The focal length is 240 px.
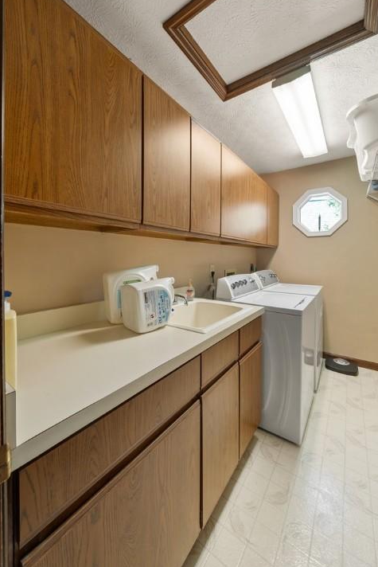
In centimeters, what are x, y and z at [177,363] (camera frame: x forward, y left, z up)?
(83, 4, -28)

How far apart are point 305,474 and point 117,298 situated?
5.07ft

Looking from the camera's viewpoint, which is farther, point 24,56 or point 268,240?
point 268,240

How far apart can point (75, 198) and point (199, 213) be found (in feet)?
2.69

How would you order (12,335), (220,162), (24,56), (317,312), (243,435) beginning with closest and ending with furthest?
(12,335), (24,56), (243,435), (220,162), (317,312)

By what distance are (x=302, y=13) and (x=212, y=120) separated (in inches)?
36.0

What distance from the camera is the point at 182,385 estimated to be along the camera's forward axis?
88 centimetres

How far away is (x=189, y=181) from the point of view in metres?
1.41

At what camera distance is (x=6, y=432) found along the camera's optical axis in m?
0.40

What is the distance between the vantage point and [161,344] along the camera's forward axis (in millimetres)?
954

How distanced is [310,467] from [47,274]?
1.90m

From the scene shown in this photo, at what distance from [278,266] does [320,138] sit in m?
1.54

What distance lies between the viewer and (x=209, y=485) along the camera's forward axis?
42.4 inches

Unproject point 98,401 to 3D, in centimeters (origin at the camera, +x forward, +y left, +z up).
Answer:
(58, 22, -28)

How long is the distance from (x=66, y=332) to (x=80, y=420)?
2.18 feet

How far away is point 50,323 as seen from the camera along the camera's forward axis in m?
1.11

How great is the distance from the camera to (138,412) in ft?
2.30

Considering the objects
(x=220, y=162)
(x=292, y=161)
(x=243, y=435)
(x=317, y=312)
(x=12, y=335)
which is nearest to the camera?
(x=12, y=335)

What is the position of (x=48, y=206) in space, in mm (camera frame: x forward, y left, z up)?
(793, 466, 256)

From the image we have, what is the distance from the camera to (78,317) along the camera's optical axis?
1.21 metres

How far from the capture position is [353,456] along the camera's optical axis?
154 cm

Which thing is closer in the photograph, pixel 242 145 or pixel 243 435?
pixel 243 435

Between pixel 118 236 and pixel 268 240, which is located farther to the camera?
pixel 268 240
